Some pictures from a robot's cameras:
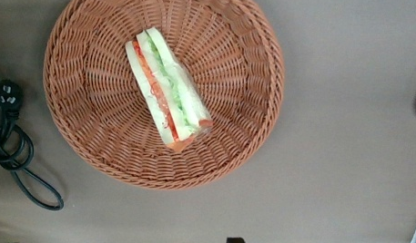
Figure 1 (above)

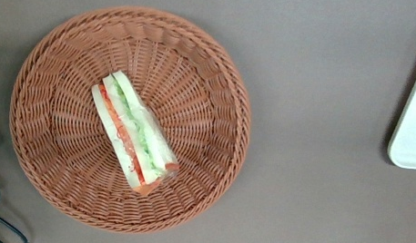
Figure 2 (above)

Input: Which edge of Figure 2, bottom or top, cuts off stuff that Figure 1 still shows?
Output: bottom
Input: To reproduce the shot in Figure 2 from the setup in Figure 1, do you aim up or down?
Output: up
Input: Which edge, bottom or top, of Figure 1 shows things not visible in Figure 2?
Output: bottom
